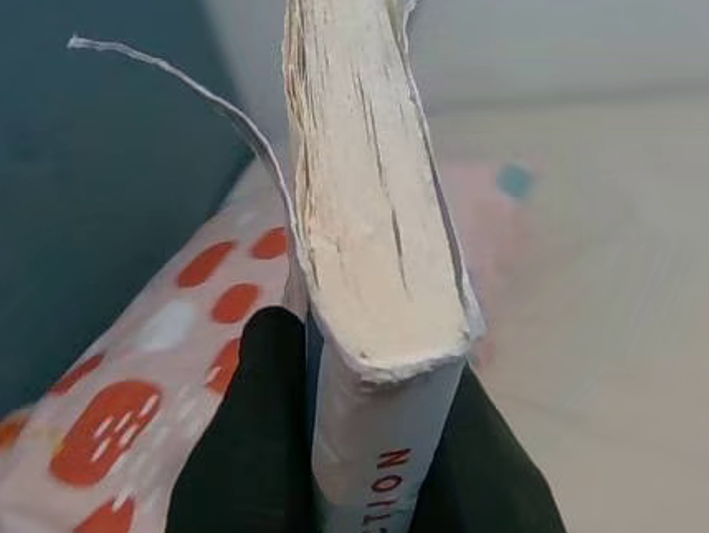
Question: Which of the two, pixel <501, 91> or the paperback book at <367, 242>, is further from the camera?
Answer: Pixel <501, 91>

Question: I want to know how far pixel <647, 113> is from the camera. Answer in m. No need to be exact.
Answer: 0.86 metres

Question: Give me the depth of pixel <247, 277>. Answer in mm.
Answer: 594 millimetres

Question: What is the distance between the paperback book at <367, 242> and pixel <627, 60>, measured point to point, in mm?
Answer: 910 millimetres

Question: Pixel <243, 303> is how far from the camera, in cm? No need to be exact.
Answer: 57 centimetres

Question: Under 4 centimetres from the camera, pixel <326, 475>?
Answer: No

